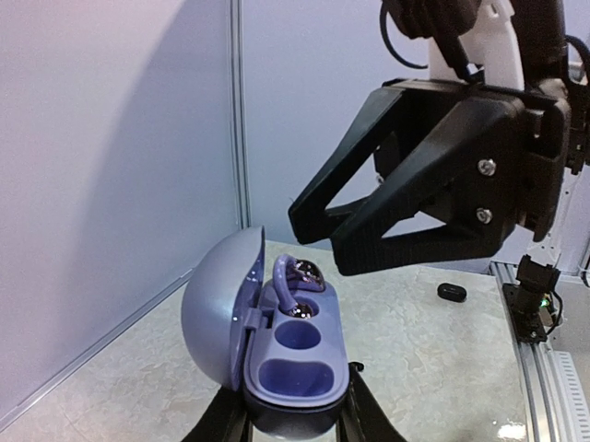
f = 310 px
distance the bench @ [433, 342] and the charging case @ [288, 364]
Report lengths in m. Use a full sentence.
The distance from the bench @ [433, 342] to the charging case @ [288, 364] is 0.520m.
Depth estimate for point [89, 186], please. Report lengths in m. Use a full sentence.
The estimated depth of point [89, 186] from the camera is 0.469m.
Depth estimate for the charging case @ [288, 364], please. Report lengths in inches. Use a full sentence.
In this image, the depth of the charging case @ [288, 364] is roughly 2.9in.
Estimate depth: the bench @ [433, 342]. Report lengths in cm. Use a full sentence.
The bench @ [433, 342] is at a depth of 49.0cm.
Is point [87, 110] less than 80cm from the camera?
Yes.
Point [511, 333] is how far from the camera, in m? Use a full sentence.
Looking through the camera, point [511, 333] is about 0.474m away.
